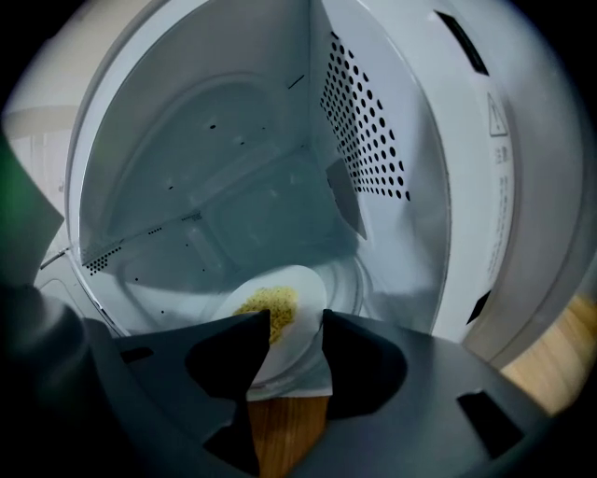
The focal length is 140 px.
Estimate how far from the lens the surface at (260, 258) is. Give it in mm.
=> 329 mm
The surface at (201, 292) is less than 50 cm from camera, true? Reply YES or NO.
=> YES
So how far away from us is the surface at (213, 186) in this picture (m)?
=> 0.216 m
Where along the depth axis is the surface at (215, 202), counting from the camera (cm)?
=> 27.8 cm
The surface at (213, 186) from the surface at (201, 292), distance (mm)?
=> 205 mm
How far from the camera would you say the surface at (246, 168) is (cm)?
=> 21.6 cm
